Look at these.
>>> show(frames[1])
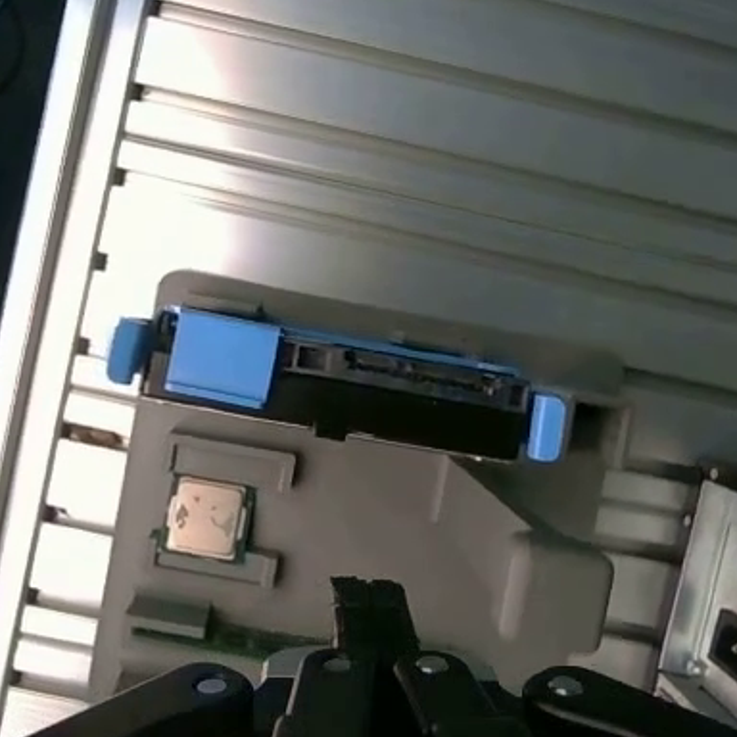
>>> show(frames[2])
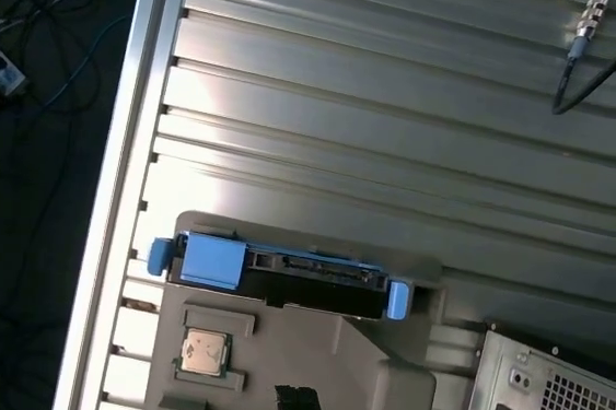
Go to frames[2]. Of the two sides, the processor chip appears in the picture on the left.
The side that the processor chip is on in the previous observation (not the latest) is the left.
